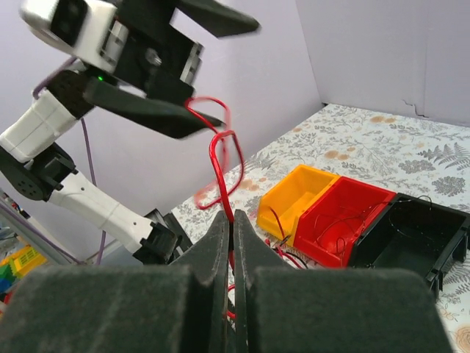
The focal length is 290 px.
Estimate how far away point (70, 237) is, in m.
0.848
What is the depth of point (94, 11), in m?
0.249
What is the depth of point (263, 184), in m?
0.839
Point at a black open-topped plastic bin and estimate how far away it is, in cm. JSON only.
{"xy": [418, 235], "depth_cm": 51.9}
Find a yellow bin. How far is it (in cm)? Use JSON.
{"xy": [304, 185], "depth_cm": 72.1}
